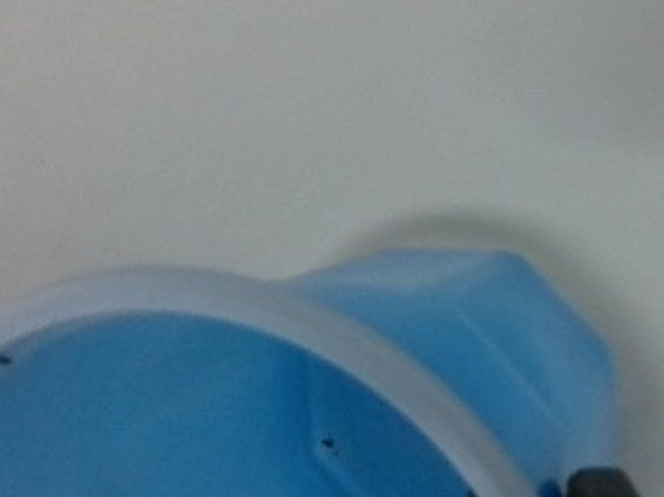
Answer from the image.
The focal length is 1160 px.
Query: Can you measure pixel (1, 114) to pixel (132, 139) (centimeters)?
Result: 3.1
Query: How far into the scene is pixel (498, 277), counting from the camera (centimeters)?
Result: 22.4
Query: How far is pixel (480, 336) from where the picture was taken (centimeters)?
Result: 22.0
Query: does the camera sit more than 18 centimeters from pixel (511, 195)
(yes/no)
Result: yes
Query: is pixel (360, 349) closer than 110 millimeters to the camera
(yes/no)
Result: no
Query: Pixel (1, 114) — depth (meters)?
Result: 0.261
